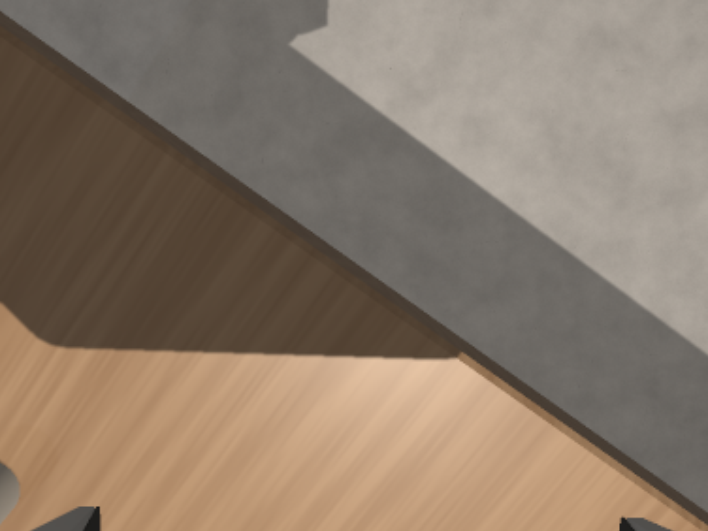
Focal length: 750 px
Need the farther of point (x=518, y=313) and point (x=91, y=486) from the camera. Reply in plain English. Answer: Point (x=518, y=313) is the farther one.
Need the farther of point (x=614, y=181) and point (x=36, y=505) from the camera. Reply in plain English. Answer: Point (x=614, y=181) is the farther one.
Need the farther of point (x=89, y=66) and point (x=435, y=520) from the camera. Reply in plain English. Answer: Point (x=89, y=66) is the farther one.
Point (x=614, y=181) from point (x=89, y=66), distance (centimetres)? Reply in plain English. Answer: They're about 70.4 centimeters apart.
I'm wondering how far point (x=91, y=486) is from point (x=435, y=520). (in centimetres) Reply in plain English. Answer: I get 9.8 centimeters.
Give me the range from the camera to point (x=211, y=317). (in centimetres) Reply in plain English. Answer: Estimated at 19.8 centimeters.
